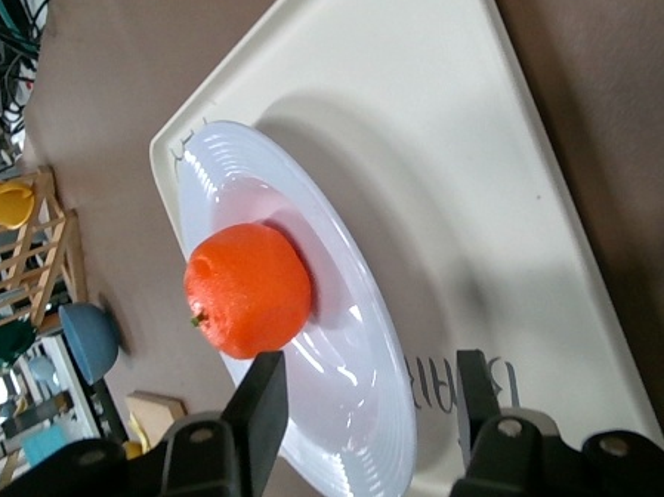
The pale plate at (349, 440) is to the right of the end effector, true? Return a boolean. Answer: false
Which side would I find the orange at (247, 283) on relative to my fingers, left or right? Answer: left
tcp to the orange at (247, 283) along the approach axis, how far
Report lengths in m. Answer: roughly 0.110 metres
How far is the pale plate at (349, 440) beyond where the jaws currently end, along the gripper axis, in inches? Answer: roughly 4.0 inches
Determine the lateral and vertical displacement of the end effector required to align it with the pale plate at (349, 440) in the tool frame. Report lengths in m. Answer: left by 0.016 metres, down by 0.083 metres
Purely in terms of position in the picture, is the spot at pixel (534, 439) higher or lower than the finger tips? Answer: lower
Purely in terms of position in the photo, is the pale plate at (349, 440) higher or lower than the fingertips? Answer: lower
